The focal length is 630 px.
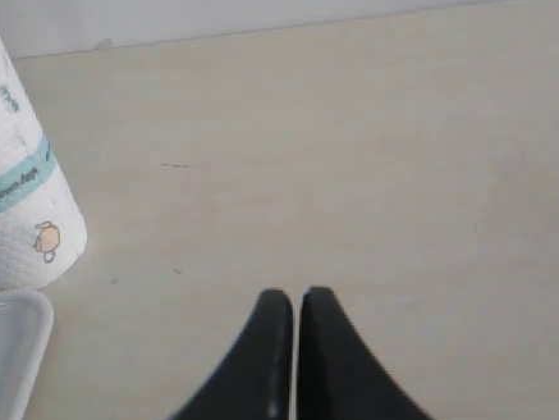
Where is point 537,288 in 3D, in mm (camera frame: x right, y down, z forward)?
(142, 43, 348)

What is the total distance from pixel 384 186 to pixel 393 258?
71mm

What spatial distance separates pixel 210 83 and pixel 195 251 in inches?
9.23

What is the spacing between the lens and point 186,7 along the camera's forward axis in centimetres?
65.7

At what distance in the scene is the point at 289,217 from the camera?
42.6cm

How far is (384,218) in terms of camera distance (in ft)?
1.35

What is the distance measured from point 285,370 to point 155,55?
61.7 cm

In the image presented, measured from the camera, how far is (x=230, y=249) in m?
0.41

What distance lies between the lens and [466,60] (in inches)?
21.99

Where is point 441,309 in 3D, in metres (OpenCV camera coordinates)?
(0.089, 0.054, 0.348)

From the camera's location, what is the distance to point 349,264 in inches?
15.10

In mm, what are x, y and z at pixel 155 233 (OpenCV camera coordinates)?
(-84, 16, 434)

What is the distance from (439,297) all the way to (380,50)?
32.0 cm

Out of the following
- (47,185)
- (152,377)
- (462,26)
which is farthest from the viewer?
(462,26)

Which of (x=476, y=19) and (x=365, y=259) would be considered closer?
(x=365, y=259)

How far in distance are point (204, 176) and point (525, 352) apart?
0.26 meters

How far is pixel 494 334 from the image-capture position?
0.33m

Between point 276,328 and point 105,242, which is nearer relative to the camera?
point 276,328

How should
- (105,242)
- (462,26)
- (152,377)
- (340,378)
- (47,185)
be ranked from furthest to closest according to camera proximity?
1. (462,26)
2. (105,242)
3. (47,185)
4. (152,377)
5. (340,378)

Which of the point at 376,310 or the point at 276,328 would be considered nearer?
the point at 276,328

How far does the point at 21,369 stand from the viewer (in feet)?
1.16

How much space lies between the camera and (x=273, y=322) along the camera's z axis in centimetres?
10.3
